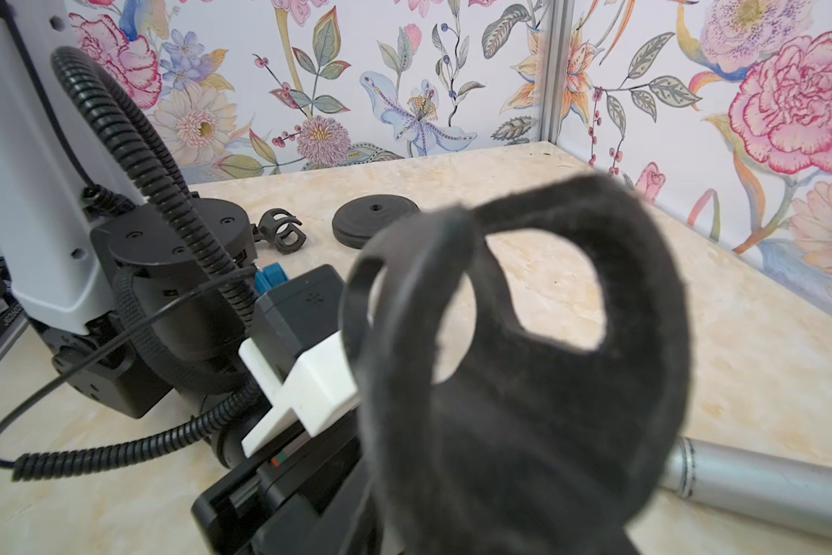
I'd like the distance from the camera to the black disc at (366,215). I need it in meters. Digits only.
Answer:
0.480
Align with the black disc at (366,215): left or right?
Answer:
left
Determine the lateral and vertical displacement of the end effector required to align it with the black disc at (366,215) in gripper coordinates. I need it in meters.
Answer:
left by 0.128; down by 0.085
